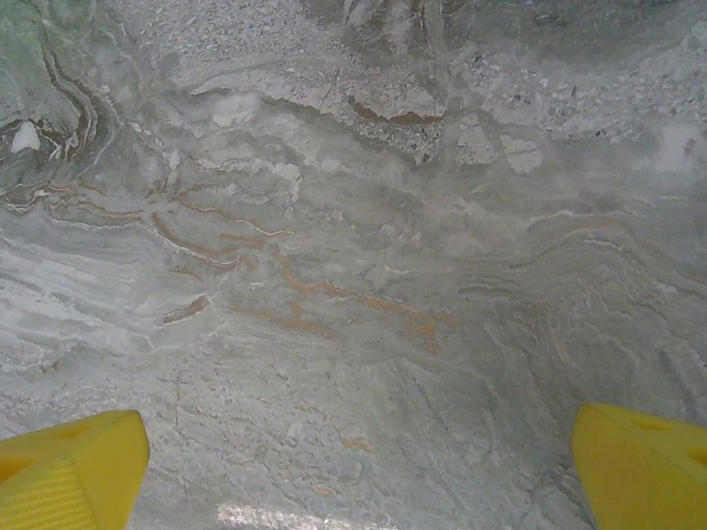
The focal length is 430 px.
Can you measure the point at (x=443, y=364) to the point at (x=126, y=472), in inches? Roughly 3.9 in in a straight line.
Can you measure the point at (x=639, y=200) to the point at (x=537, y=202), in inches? Roughly 1.2 in in a straight line.
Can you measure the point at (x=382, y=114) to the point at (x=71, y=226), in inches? Roughly 6.5 in in a straight line.
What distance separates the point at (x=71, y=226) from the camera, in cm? It's roughly 21.4 cm from the lens.
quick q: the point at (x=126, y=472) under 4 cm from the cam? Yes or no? No
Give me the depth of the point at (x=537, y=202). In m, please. I'd estimate 0.148 m.
